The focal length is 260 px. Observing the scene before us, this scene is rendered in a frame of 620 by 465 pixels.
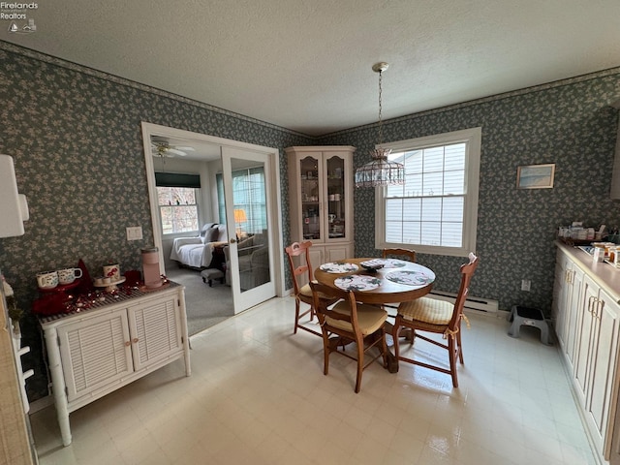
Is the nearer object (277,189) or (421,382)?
(421,382)

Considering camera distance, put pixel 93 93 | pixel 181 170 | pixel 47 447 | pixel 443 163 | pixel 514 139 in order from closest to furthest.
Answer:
pixel 47 447, pixel 93 93, pixel 514 139, pixel 443 163, pixel 181 170

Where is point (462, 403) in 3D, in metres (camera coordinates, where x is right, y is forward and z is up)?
(1.08, 1.80, -1.21)

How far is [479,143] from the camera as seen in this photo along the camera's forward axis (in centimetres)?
297

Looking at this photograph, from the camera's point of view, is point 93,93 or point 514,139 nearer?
point 93,93

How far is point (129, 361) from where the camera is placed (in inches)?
74.0

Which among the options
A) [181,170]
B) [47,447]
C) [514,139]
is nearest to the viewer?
[47,447]

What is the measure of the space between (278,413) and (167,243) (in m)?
5.36

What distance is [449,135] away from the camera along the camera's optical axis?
313 cm

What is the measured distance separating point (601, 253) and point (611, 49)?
5.24ft

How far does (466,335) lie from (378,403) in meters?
1.41

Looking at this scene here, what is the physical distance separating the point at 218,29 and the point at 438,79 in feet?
6.43

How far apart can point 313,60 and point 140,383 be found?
9.78 ft

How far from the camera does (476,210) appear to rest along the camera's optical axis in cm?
306

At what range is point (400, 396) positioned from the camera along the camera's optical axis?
1884 millimetres

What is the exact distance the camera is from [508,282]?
2.96m

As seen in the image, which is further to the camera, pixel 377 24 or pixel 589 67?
pixel 589 67

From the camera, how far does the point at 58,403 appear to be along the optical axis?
1.56 metres

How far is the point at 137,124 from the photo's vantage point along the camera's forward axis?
2316 mm

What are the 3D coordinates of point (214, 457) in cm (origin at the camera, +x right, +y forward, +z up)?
(-55, 148, -130)

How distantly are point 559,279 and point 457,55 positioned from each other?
2273 millimetres

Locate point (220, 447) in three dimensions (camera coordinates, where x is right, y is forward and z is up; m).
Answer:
(-0.54, 1.55, -1.30)

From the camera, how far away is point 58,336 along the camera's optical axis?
1.56 meters
